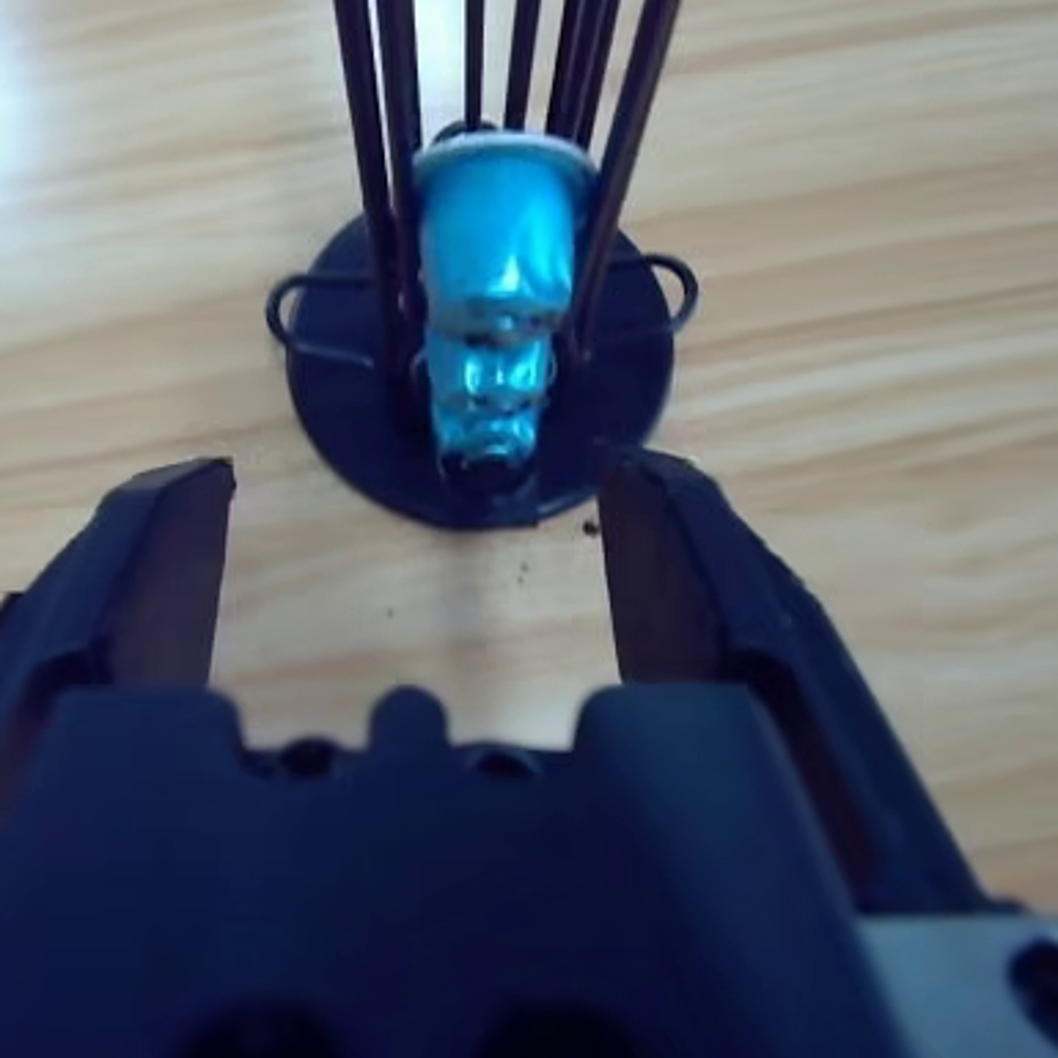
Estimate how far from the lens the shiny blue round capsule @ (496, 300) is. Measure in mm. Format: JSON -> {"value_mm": 134}
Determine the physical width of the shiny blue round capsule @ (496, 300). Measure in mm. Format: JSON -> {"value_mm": 25}
